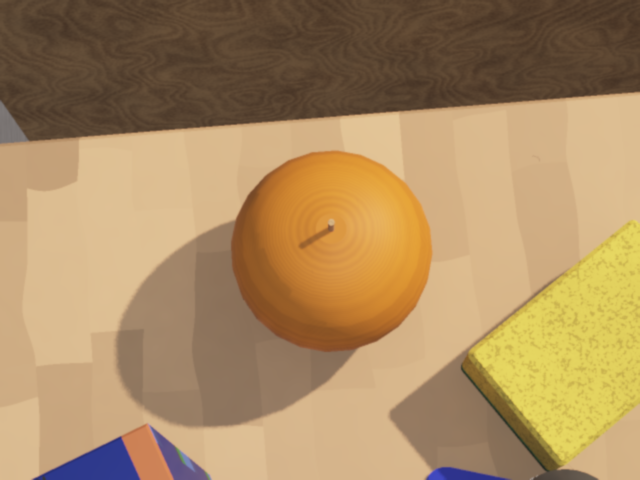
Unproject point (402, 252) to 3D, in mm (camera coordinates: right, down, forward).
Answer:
(32, 5, 551)

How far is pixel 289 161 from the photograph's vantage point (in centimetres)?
57.2

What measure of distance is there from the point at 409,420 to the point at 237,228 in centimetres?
11.4

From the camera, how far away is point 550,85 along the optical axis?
108.6 centimetres

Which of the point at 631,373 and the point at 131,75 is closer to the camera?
the point at 631,373

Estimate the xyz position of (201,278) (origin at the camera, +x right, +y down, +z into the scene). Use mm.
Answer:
(-52, 17, 617)

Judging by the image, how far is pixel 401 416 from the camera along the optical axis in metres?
0.60

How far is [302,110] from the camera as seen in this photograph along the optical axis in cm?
109.5

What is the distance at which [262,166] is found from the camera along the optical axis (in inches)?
24.77

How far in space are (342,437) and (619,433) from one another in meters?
0.12

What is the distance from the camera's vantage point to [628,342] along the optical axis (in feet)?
1.87

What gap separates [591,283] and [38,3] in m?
0.43

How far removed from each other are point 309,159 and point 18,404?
0.17m

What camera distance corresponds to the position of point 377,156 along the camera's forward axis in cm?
63.0

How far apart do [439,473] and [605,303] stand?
0.330ft

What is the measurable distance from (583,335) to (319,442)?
12.1 cm

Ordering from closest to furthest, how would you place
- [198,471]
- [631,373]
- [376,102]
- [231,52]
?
1. [198,471]
2. [631,373]
3. [231,52]
4. [376,102]

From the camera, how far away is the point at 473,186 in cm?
62.6

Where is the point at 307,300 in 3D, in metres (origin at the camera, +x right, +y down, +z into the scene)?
(-0.005, 0.023, 0.546)

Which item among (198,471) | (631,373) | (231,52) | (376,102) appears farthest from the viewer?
(376,102)

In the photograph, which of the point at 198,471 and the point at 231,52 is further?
the point at 231,52

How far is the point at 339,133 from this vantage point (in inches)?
24.90
